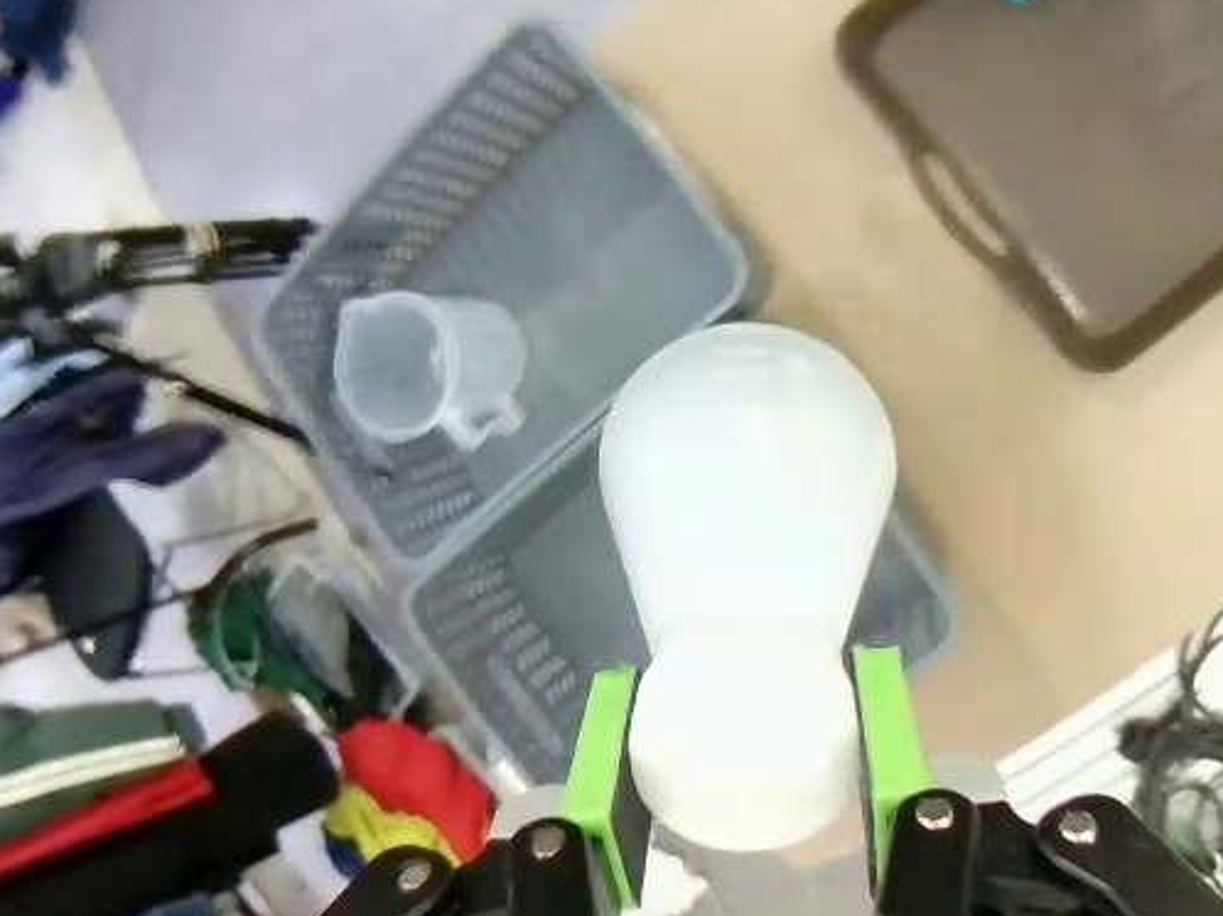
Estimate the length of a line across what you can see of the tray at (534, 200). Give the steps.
Physical span: about 31.7 cm
Edges: (305, 426), (661, 147)
Apparent span = sqrt((661 - 305)^2 + (426 - 147)^2) = 452 px
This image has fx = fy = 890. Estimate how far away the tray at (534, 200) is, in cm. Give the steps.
Distance from the camera = focal length * physical span / apparent span = 890 * 31.7 / 452 = 62.4 cm
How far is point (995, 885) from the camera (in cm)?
9.3
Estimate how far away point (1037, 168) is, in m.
0.525
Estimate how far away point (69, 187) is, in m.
2.027
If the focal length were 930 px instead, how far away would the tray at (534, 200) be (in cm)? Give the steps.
Distance from the camera = focal length * physical span / apparent span = 930 * 31.7 / 452 = 65.2 cm
